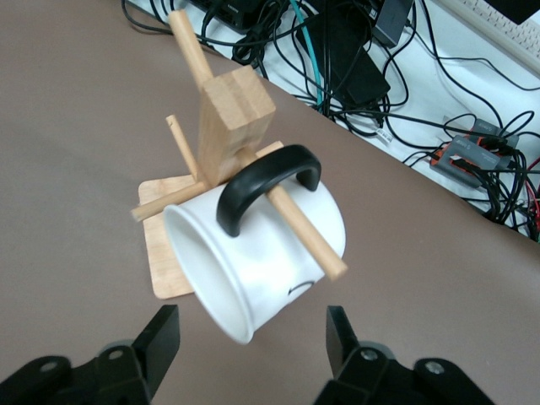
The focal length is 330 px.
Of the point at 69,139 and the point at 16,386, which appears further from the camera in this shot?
the point at 69,139

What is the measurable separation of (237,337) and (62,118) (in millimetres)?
423

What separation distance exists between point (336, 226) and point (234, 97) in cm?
9.7

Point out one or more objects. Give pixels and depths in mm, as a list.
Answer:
- rack (229, 118): 142 mm
- cup (262, 254): 173 mm

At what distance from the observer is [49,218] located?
0.42 meters

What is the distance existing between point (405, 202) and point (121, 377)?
20.83 inches

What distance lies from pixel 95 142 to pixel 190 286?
24.3 cm

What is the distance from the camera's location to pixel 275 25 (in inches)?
21.44

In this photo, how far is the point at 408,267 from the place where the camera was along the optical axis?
1.718 feet

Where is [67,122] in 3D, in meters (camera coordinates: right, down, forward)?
(-0.289, -0.117, 0.456)

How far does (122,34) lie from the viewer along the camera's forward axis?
19.94 inches

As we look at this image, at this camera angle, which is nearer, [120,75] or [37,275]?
[37,275]

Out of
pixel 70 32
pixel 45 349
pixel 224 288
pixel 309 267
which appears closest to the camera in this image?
pixel 309 267

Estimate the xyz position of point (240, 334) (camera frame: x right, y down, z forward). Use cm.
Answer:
(-2.0, 8.0, 20.4)

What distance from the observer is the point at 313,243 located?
146 mm

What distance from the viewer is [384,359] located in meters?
0.11

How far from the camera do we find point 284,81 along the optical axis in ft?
1.83

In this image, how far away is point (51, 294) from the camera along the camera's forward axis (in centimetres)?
40.1
